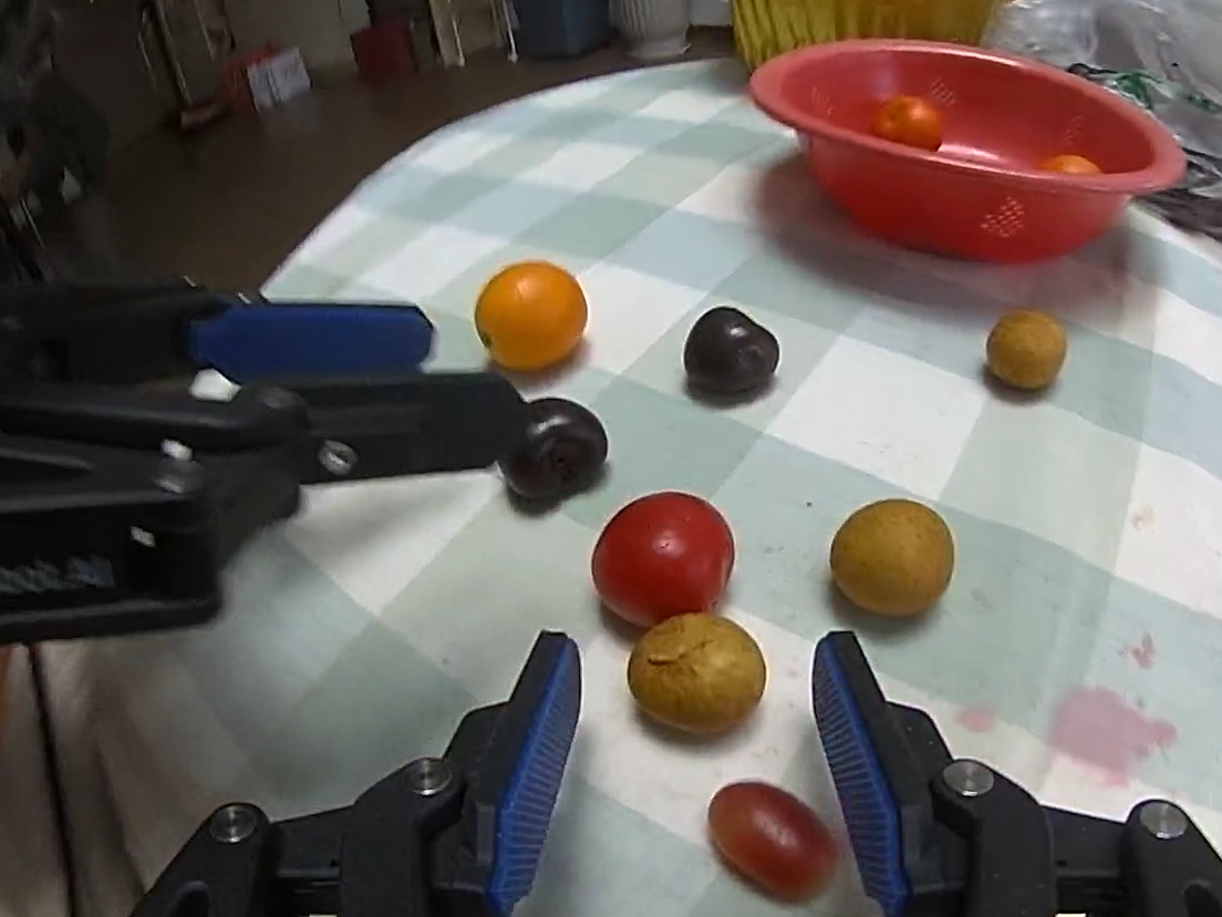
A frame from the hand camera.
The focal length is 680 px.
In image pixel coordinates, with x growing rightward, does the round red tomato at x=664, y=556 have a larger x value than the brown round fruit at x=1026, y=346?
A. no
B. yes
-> A. no
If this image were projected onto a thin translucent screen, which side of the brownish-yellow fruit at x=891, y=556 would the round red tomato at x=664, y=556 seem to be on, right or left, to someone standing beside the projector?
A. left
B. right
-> A. left
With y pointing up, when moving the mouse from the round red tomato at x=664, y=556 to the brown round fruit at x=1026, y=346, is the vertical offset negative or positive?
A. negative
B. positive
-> B. positive
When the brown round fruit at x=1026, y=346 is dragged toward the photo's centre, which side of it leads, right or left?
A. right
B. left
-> B. left
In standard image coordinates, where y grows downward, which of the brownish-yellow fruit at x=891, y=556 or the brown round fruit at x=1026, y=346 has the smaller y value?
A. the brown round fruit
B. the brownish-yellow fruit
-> A. the brown round fruit
